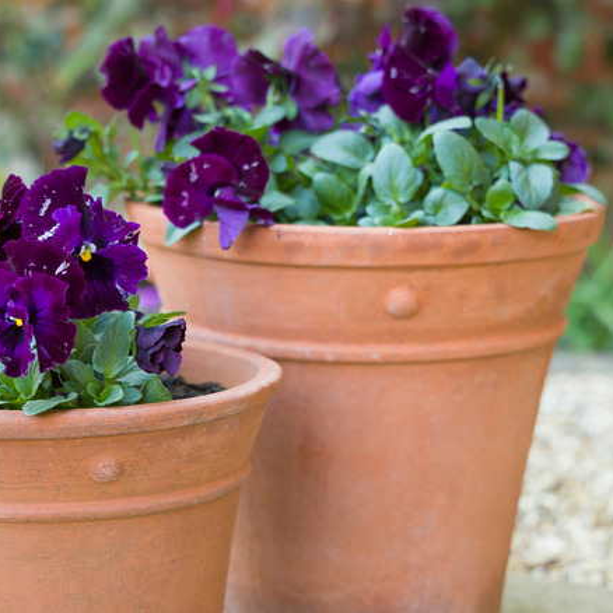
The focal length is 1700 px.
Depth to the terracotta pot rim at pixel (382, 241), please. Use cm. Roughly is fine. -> 105 centimetres from the camera.
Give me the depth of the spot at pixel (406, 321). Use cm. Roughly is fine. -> 107 centimetres or so.
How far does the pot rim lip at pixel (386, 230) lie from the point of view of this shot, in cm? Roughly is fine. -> 105 centimetres from the camera.
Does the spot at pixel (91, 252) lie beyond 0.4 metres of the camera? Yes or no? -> Yes.
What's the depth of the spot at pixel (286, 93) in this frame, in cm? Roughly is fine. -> About 115 centimetres from the camera.
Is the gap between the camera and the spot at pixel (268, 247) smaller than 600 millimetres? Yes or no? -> No.
